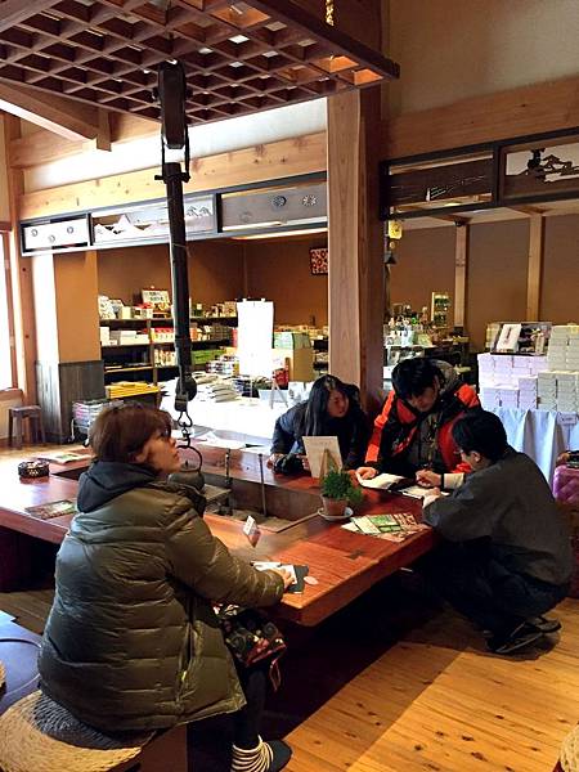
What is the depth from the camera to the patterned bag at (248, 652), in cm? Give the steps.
Edge pixels: (232, 605), (275, 691)
Actual size across the line of sight ~ 29.4 cm
Size in the image = sqrt((275 - 232)**2 + (691 - 605)**2) = 96 px
Focal length ~ 650 px
Depth = focal length * actual size / size in the image = 650 * 29.4 / 96 = 199.1 cm
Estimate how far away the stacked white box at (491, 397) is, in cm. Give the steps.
Edge pixels: (489, 387), (489, 411)
Actual size across the line of sight ~ 17.6 cm
Size in the image = 411 - 387 = 24 px
Depth = focal length * actual size / size in the image = 650 * 17.6 / 24 = 476.7 cm
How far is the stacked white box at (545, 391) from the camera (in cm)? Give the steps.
Edge pixels: (547, 371), (547, 410)
Actual size across the line of sight ~ 26.5 cm
Size in the image = 410 - 371 = 39 px
Depth = focal length * actual size / size in the image = 650 * 26.5 / 39 = 441.7 cm
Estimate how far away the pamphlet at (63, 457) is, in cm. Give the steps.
Edge pixels: (37, 458), (88, 453)
Actual size across the line of sight ~ 30.2 cm
Size in the image = sqrt((88 - 37)**2 + (458 - 453)**2) = 51 px
Depth = focal length * actual size / size in the image = 650 * 30.2 / 51 = 384.9 cm
